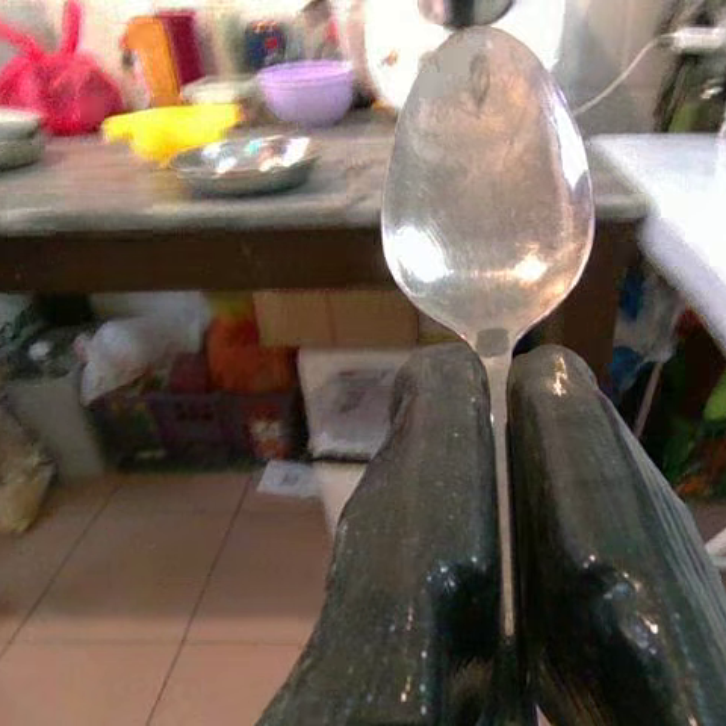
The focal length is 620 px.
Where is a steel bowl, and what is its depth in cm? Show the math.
Location: (286, 167)
Endpoints: (176, 172), (316, 159)
Span in pixels = sqrt((316 - 176)^2 + (172 - 159)^2) = 141 px
Actual span: about 14.4 cm
Depth = focal length * actual span / span in pixels = 620 * 14.4 / 141 = 63.3 cm
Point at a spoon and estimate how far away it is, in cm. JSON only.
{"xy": [489, 204], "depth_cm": 11.4}
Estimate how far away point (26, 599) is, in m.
1.03
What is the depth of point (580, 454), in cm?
6.6
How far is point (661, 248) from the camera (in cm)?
53.5
